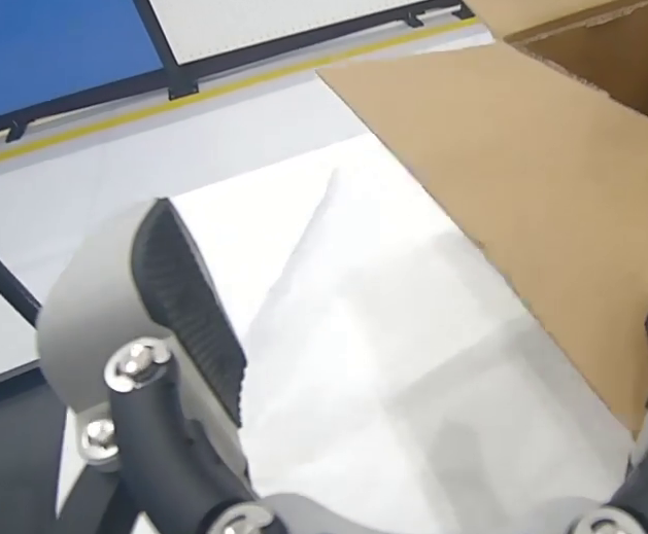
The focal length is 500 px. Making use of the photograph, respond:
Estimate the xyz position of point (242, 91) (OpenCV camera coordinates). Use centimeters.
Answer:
(-37.8, -81.7, 232.5)

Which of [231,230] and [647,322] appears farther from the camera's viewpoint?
[231,230]

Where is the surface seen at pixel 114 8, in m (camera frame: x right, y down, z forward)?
(-0.899, -1.105, 2.178)

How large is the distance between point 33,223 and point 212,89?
982 mm

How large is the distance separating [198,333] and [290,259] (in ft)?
1.070

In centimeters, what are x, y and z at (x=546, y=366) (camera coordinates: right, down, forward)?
(13.8, 6.4, 29.6)

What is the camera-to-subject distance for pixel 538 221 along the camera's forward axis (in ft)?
0.522

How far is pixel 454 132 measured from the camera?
0.207m

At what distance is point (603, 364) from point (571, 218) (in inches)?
2.29

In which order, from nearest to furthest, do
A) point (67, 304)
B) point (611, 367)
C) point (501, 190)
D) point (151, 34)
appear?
point (67, 304) < point (611, 367) < point (501, 190) < point (151, 34)

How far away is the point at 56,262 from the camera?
1.702m

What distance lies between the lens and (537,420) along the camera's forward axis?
276 millimetres

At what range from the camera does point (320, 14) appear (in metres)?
2.340

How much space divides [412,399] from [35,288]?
62.75 inches

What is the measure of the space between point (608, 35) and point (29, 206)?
2.133m

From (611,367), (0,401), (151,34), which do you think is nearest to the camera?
(611,367)

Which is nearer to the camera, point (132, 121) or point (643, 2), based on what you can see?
point (643, 2)

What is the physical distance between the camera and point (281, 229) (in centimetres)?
45.8

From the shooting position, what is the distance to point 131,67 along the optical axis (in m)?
2.358

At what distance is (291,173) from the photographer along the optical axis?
0.515 m

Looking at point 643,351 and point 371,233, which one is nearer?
point 643,351

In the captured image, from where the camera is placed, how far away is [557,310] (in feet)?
0.436

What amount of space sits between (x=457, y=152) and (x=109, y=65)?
8.286ft
